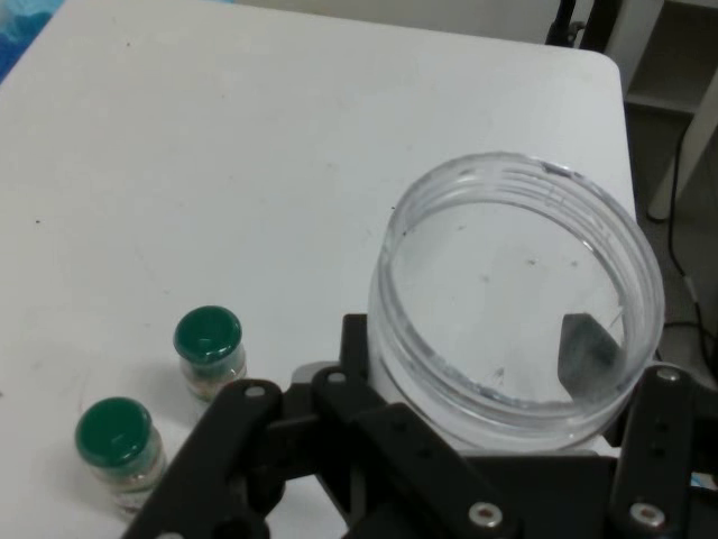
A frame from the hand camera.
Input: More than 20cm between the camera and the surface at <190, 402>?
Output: yep
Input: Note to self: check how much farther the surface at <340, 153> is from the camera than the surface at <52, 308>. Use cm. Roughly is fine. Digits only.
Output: 11
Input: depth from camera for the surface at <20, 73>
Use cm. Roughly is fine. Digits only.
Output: 66
